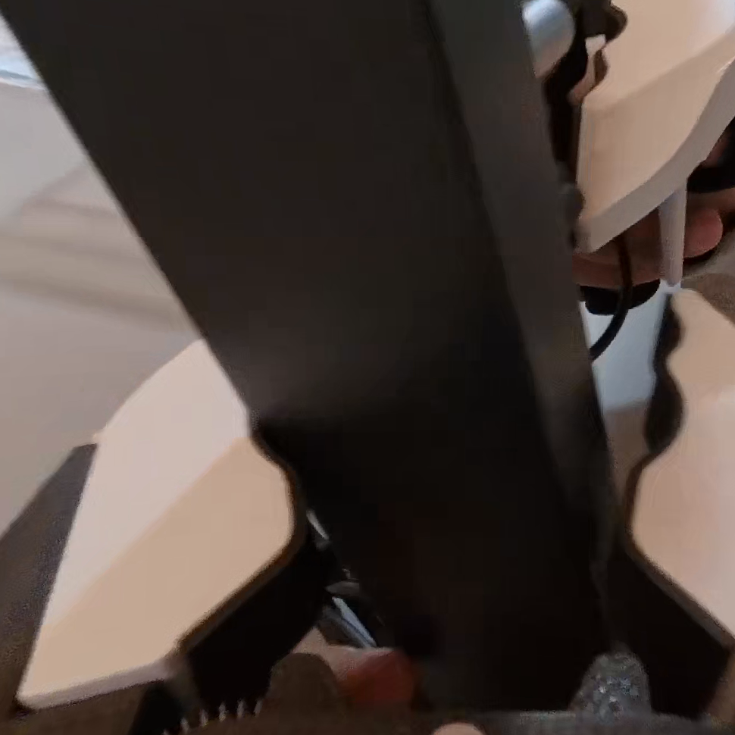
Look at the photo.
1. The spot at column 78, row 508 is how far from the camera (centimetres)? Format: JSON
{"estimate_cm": 8.6}
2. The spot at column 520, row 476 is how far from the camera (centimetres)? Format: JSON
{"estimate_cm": 7.2}
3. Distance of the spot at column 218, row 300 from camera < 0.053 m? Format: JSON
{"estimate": false}
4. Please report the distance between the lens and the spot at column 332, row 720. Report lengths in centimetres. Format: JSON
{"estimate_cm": 5.5}
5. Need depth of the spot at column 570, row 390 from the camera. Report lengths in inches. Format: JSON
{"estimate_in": 2.9}
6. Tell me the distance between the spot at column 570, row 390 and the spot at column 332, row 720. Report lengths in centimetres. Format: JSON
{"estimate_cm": 4.3}
